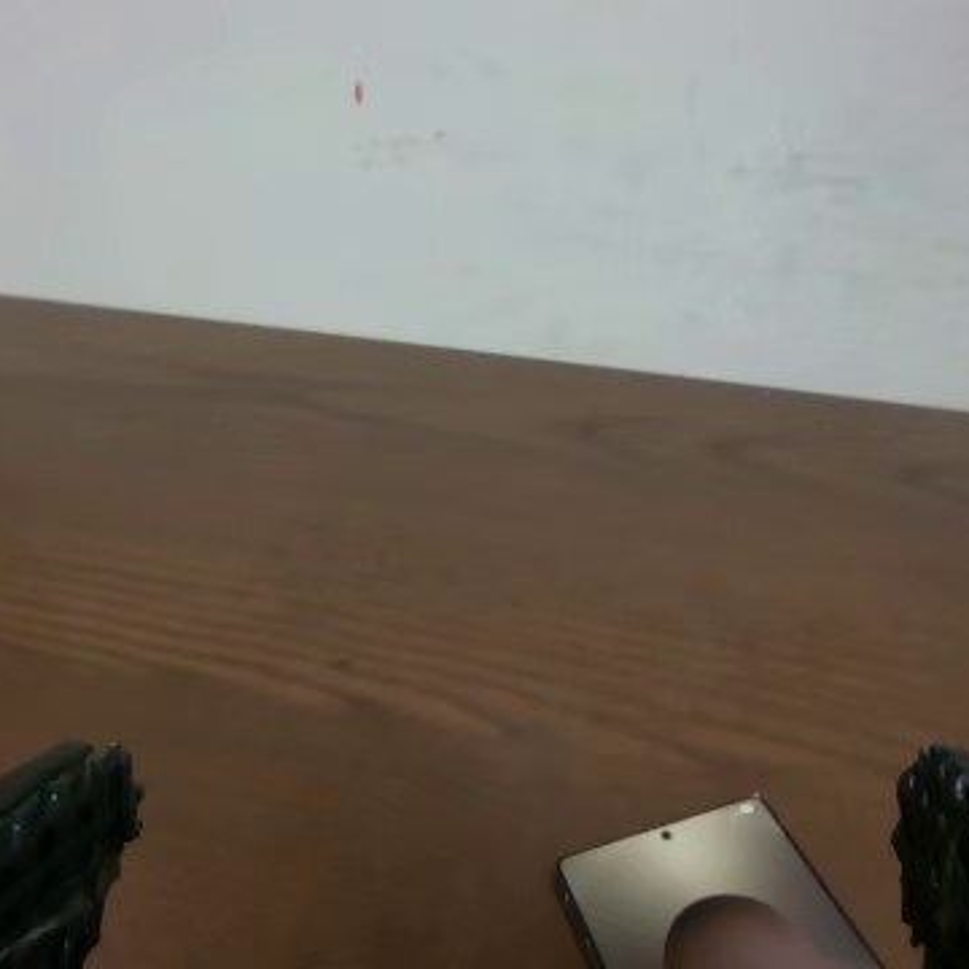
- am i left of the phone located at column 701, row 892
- Yes
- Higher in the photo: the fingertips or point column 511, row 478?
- Point column 511, row 478
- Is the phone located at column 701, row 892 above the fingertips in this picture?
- No
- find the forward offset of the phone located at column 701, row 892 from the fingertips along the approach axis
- Around 4.4 in
